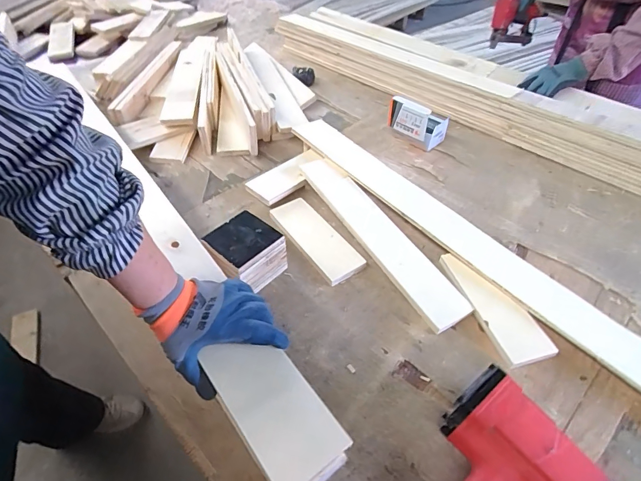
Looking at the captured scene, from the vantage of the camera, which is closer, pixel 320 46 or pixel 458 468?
pixel 458 468

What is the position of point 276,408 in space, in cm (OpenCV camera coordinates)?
(-4.4, 16.9, 38.6)

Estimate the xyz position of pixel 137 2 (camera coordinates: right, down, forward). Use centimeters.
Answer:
(-70.2, -91.0, 147.1)

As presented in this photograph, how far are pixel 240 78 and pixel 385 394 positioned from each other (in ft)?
2.653

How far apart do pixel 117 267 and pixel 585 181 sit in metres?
0.852

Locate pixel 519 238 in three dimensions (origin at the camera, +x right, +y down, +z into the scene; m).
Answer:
(0.346, -0.003, 0.670)

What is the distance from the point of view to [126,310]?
586 millimetres

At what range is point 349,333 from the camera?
542 millimetres

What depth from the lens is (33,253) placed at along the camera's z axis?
141.9 cm

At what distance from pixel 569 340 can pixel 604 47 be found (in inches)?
28.87

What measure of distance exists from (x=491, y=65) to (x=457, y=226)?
0.668 metres

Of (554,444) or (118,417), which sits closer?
(554,444)

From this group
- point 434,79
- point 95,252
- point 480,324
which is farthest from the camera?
point 434,79

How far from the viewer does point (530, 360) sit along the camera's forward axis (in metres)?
0.503

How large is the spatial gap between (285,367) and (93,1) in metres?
1.613

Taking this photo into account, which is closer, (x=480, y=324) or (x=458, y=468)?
(x=458, y=468)

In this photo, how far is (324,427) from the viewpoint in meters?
0.376

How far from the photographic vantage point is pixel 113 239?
36.9cm

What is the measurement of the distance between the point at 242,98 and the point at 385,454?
2.444 ft

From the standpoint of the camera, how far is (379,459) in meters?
0.433

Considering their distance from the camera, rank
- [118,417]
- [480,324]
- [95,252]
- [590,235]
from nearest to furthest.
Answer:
[95,252] < [480,324] < [590,235] < [118,417]

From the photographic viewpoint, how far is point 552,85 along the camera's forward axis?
956mm

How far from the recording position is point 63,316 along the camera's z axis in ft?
4.616
